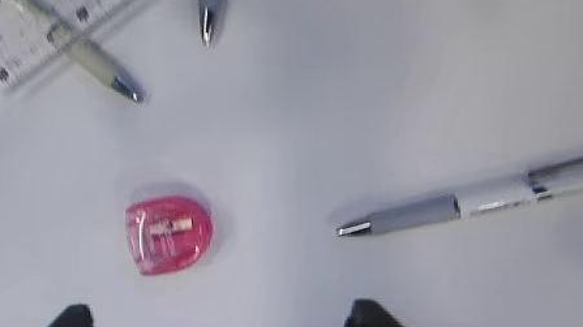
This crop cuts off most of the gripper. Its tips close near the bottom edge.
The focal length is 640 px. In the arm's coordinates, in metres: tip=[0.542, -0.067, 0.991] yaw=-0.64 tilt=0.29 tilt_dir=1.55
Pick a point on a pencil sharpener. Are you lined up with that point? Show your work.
Pencil sharpener: at (170, 229)
Where the gripper would land: (275, 162)
Offset right in the picture ≈ -0.048 m
Offset up in the picture ≈ -0.031 m
Picture right, in the arm's axes = (cos(yaw), sin(yaw)) = (cos(-0.64), sin(-0.64)) = (0.802, -0.597)
Picture up, in the arm's axes = (-sin(yaw), cos(yaw)) = (0.597, 0.802)
Move = offset right * picture right + offset up * picture up = -0.048 * (0.802, -0.597) + (-0.031) * (0.597, 0.802) = (-0.057, 0.004) m
New position = tip + move = (0.542, -0.067) + (-0.057, 0.004) = (0.485, -0.063) m
Length of the move = sqrt((-0.057)^2 + 0.004^2) = 0.057 m
Lined up (within 0.02 m)? 0.057 >= 0.02, so no
